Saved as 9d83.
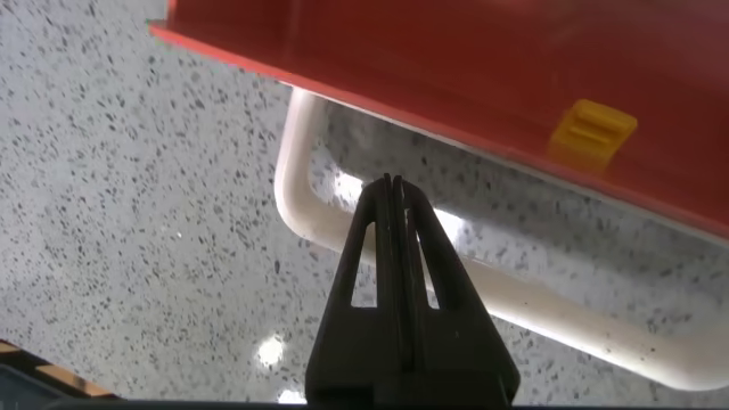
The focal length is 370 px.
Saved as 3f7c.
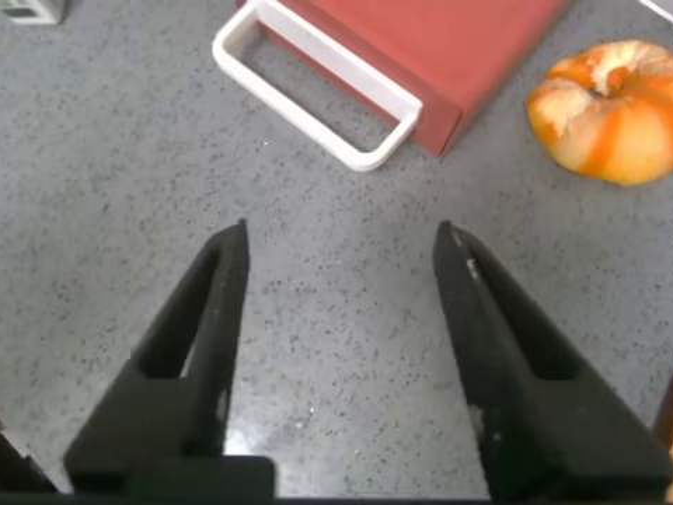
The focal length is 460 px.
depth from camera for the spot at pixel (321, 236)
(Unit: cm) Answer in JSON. {"result_cm": 33.1}
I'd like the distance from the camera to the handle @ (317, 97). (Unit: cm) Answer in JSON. {"result_cm": 35.4}
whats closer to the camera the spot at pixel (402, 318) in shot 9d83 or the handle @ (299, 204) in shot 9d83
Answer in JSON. {"result": "spot at pixel (402, 318) in shot 9d83"}
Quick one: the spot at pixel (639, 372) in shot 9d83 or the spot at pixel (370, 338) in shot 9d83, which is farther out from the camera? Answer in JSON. {"result": "spot at pixel (639, 372) in shot 9d83"}
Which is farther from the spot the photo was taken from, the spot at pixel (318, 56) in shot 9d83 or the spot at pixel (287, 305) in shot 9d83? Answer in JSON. {"result": "spot at pixel (287, 305) in shot 9d83"}
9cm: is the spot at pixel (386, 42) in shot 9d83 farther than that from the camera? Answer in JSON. {"result": true}
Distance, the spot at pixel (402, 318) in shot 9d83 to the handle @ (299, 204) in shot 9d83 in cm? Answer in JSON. {"result_cm": 8.7}
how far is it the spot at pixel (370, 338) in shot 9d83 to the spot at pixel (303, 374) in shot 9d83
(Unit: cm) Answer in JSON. {"result_cm": 14.6}
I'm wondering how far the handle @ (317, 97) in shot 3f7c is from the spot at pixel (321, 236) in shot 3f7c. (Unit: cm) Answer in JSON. {"result_cm": 11.1}
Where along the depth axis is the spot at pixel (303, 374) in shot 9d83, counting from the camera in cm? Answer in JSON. {"result_cm": 20.1}
